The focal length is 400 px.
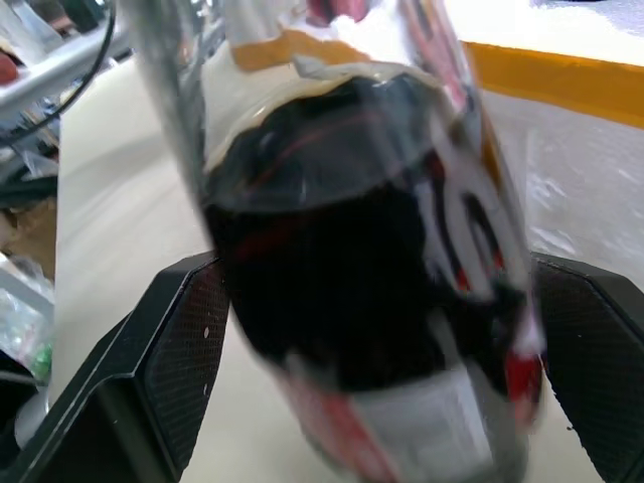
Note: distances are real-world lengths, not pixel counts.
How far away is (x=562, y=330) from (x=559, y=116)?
68mm

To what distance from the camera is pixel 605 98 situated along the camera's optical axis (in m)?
0.099

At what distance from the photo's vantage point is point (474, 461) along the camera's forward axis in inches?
2.69

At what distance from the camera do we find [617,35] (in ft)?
0.296

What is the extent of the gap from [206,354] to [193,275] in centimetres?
1.5

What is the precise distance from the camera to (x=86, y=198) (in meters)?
0.348

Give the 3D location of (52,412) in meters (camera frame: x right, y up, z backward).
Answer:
(-0.036, -0.024, -0.054)

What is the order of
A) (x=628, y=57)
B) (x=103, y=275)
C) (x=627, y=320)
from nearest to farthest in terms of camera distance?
(x=627, y=320), (x=628, y=57), (x=103, y=275)

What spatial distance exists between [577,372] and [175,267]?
78mm

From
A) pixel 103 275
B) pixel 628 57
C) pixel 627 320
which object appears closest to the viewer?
pixel 627 320

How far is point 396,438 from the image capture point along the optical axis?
6.4 cm

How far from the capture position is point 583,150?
113 millimetres

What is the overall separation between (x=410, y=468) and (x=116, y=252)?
0.259m

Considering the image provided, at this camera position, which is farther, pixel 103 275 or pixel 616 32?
pixel 103 275

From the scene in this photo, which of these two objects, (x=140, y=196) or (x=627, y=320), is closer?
(x=627, y=320)

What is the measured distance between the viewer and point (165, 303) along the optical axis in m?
0.066

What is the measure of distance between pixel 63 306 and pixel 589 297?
28.3 centimetres

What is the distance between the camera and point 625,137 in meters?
0.101

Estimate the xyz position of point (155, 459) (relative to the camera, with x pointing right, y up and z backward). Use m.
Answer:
(-0.026, -0.034, -0.062)

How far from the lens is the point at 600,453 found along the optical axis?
6.6 cm

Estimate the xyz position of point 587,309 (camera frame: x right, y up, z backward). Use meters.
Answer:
(0.047, -0.012, -0.069)

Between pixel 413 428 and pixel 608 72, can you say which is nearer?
pixel 413 428
